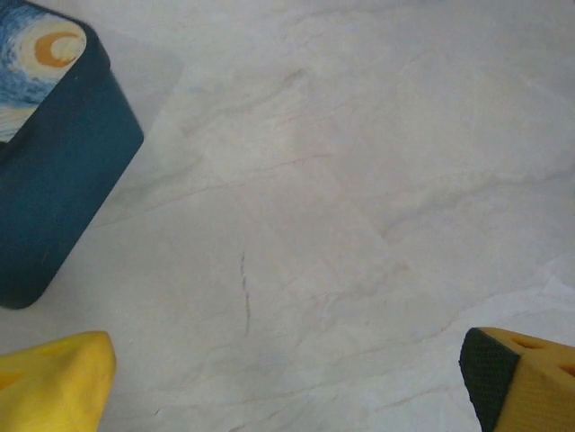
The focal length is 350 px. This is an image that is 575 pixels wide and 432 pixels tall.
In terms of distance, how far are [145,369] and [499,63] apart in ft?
1.027

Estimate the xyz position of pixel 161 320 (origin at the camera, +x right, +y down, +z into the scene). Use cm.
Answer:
(-6.4, 5.4, 18.4)

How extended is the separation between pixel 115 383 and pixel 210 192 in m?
0.112

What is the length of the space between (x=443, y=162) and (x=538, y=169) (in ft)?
0.212

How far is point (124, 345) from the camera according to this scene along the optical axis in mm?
179

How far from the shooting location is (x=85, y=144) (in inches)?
6.70

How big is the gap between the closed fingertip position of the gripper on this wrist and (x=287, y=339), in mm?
96

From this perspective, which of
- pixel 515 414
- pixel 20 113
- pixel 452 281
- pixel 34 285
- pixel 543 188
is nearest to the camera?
pixel 515 414

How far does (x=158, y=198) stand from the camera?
0.684 ft

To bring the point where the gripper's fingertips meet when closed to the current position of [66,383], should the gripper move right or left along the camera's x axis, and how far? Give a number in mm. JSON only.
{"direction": "left", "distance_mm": 48}

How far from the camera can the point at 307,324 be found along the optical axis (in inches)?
7.38

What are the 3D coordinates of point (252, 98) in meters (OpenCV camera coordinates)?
(-0.021, -0.080, 0.238)

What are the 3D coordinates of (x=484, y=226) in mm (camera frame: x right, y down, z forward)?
(123, 6, 214)

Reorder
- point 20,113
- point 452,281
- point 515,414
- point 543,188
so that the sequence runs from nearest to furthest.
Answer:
point 515,414 → point 20,113 → point 452,281 → point 543,188

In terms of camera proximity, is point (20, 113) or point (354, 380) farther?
point (354, 380)

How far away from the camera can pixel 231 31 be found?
0.259 m

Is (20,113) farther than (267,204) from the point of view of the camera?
No

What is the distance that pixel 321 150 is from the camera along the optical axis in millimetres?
227

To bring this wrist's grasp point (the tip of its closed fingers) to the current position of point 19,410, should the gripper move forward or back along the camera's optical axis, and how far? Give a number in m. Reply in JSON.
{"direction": "back", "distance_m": 0.030}

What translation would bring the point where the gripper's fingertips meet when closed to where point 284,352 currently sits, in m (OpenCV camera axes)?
(-0.001, 0.035, 0.089)

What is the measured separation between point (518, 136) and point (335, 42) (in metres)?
0.145

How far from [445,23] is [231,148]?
0.655 feet

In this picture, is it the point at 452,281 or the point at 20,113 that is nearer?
the point at 20,113

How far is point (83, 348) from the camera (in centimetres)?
8.1

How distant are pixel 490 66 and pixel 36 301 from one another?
0.334 meters

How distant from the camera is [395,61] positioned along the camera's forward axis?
25.7cm

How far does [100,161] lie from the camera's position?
0.611ft
